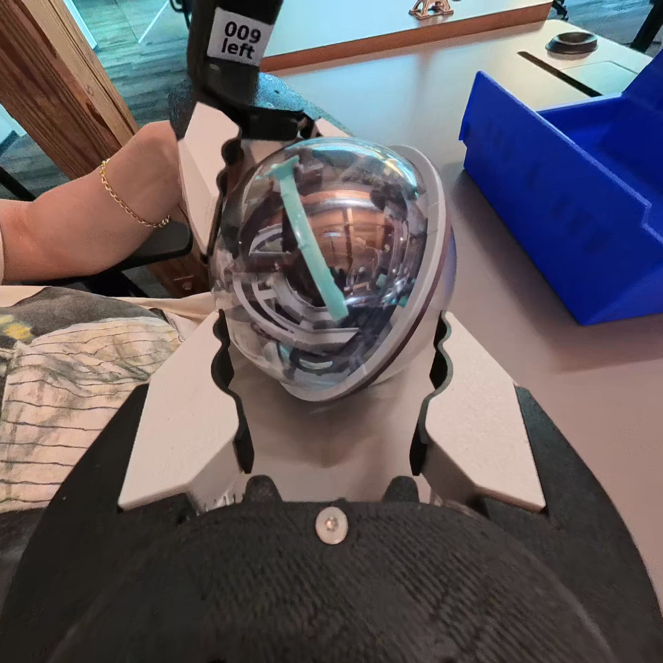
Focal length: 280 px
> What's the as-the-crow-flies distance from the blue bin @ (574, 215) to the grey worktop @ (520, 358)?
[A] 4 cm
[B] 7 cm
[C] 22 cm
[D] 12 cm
D
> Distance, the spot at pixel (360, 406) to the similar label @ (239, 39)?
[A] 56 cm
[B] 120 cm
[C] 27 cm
C
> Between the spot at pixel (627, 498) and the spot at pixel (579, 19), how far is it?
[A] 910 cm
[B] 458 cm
B
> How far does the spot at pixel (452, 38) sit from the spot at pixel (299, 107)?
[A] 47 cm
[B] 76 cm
B
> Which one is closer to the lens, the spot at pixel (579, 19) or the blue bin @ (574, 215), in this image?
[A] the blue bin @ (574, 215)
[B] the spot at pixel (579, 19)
A
